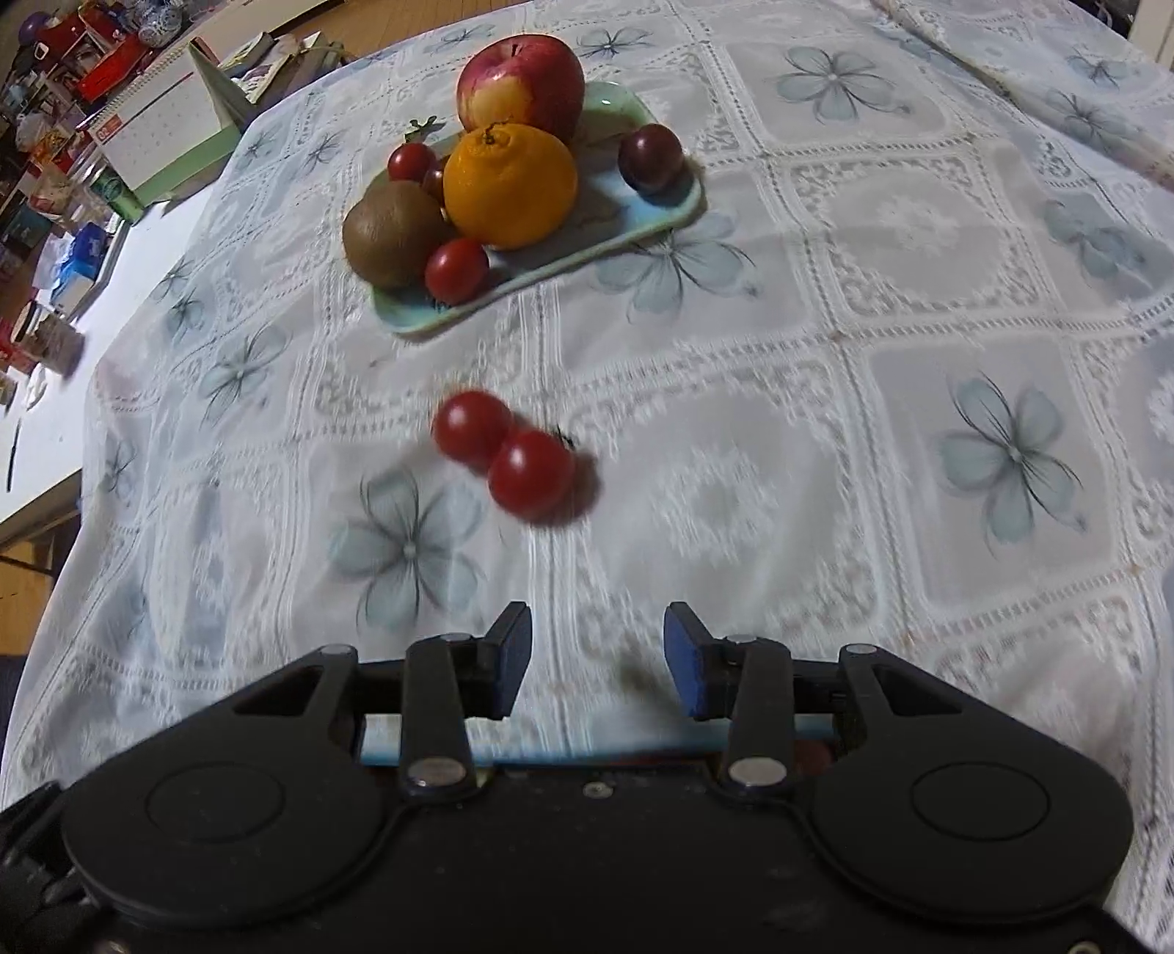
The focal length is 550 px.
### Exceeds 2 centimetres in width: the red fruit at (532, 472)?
Yes

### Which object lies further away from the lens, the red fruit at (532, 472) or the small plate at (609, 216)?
small plate

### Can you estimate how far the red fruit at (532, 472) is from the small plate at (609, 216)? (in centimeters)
15.5

